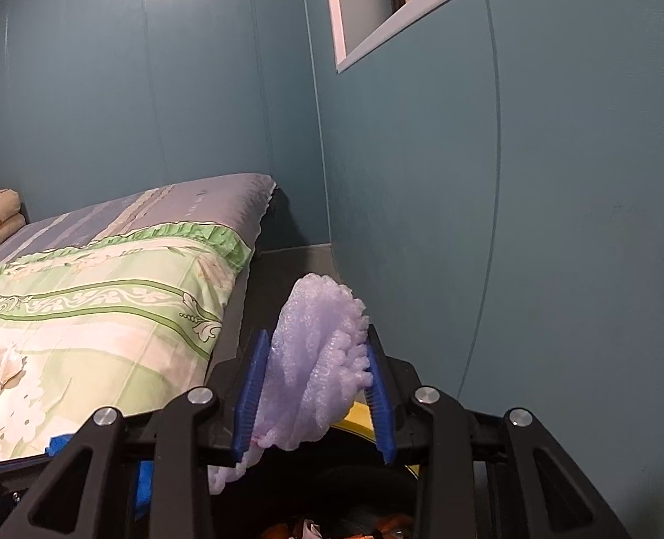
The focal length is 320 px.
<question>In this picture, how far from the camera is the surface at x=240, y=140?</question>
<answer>1.485 m.</answer>
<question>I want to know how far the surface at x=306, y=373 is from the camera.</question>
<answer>0.103 m.</answer>
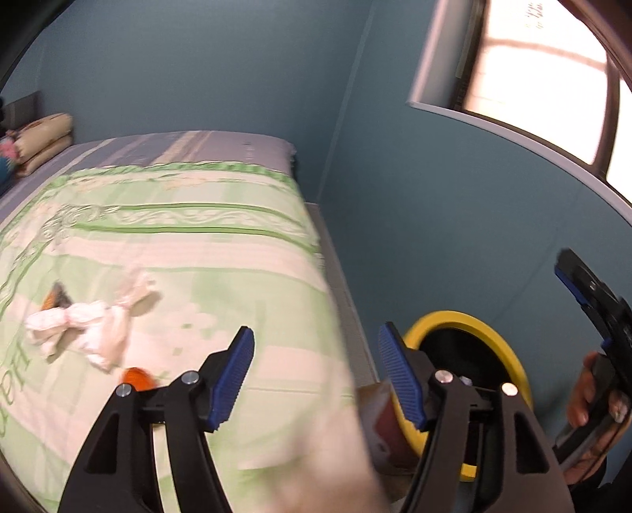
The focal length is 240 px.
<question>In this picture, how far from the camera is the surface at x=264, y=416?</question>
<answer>0.198 m.</answer>
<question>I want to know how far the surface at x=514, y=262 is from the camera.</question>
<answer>0.358 m.</answer>
